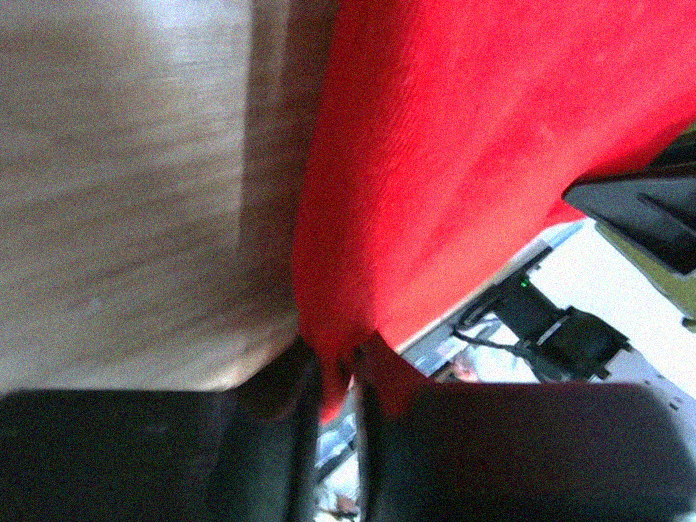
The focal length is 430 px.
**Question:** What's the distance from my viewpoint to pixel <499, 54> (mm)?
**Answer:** 87

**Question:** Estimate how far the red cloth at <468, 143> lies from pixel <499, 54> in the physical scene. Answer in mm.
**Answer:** 24

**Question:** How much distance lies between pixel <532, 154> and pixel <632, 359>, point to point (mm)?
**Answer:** 420

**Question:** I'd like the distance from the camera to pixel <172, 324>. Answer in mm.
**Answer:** 90

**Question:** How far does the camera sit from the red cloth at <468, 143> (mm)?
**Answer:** 108

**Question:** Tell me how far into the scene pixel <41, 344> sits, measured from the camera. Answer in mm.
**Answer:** 68

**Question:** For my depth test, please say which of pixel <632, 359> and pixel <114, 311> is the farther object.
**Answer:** pixel <632, 359>

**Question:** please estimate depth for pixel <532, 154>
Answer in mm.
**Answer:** 149

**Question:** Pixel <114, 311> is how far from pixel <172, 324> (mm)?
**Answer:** 17

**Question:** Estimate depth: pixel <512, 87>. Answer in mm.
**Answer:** 101

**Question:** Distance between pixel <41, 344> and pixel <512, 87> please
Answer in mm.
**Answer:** 109

